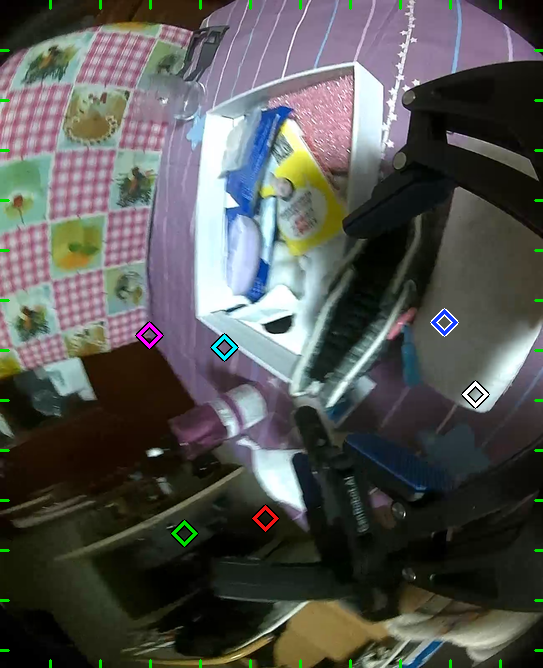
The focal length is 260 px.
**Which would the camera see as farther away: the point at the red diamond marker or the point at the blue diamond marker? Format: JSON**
{"estimate": "point at the red diamond marker"}

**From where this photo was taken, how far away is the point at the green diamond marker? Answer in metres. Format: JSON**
{"estimate_m": 2.605}

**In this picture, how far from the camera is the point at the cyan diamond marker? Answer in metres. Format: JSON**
{"estimate_m": 0.383}

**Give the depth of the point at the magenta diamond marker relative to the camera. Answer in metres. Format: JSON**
{"estimate_m": 0.643}

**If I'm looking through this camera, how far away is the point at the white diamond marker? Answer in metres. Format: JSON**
{"estimate_m": 0.098}

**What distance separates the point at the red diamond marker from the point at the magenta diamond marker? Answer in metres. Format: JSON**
{"estimate_m": 2.299}

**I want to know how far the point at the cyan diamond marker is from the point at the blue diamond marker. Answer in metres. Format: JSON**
{"estimate_m": 0.321}

